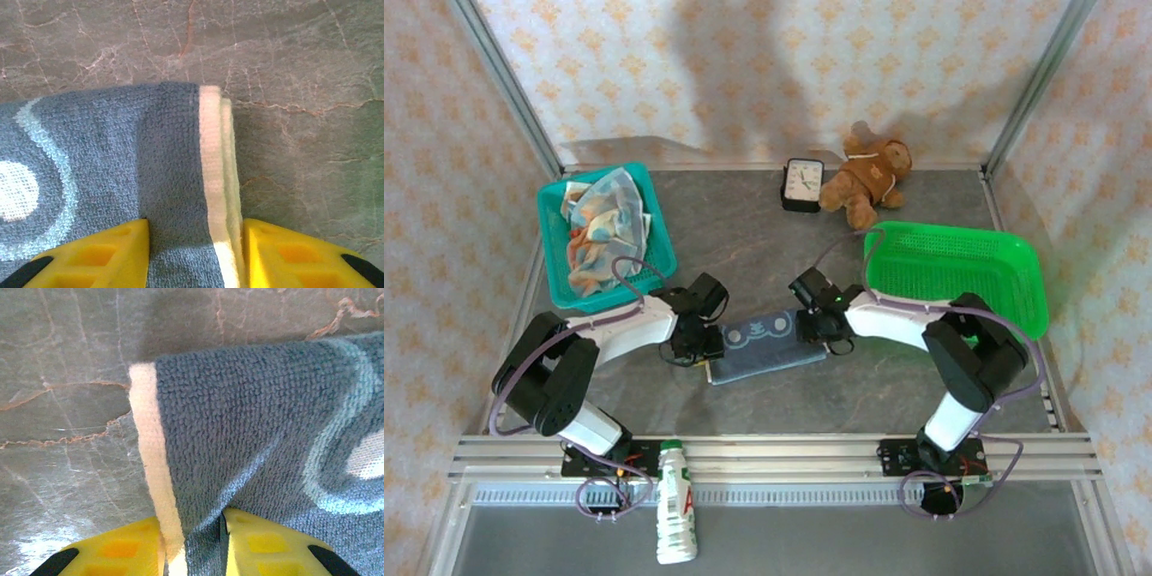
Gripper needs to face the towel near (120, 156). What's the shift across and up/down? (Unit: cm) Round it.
3 centimeters to the left and 3 centimeters up
